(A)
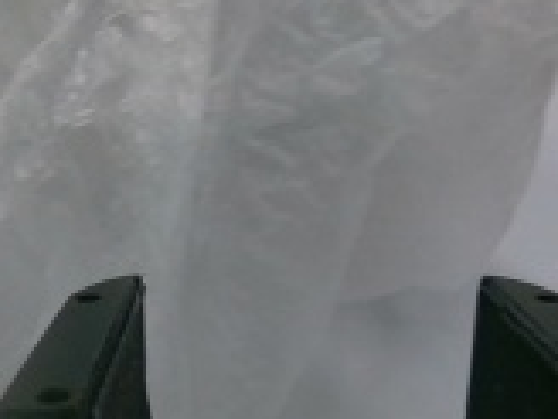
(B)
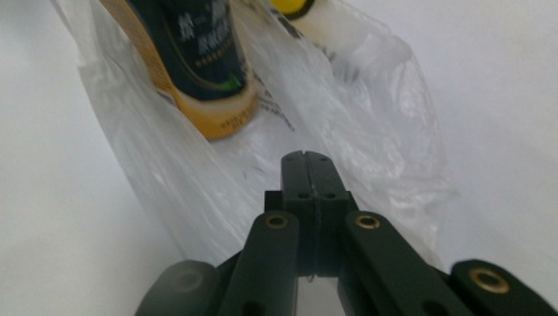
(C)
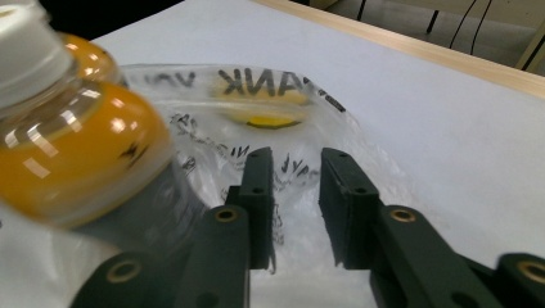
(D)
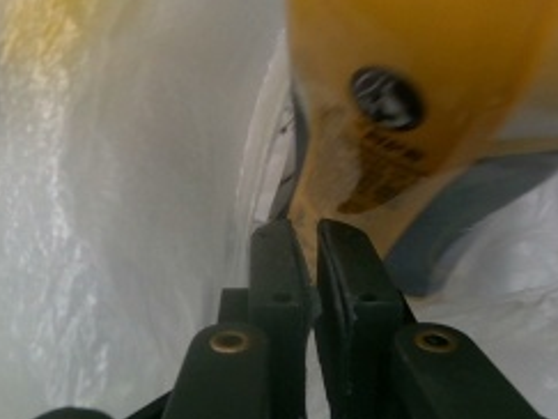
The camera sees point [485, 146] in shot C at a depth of 0.23 m.
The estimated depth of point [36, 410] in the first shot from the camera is 0.07 m.
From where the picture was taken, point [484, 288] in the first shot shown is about 0.10 m away.
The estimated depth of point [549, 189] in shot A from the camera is 0.34 m.
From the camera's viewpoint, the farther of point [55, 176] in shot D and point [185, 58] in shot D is point [185, 58] in shot D.
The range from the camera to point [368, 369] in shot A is 0.24 m.
